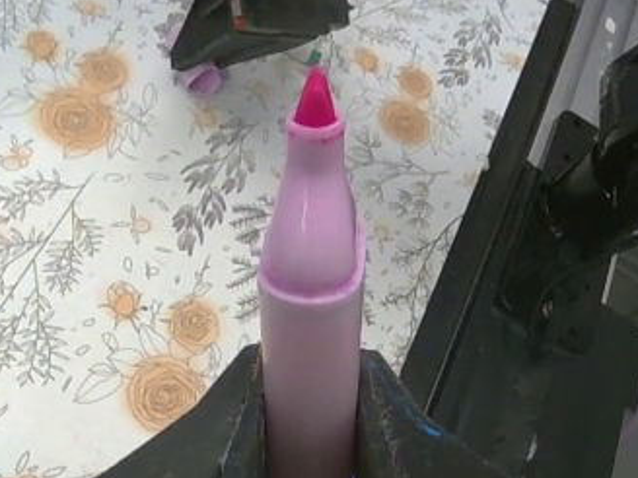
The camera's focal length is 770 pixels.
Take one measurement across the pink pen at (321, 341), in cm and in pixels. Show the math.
Real size ~ 1.4 cm
Edge pixels: (261, 338), (358, 343)
Apparent size = sqrt((358 - 261)**2 + (343 - 338)**2) = 97 px
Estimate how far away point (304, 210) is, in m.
0.095
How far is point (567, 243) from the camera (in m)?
0.520
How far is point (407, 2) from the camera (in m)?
0.592
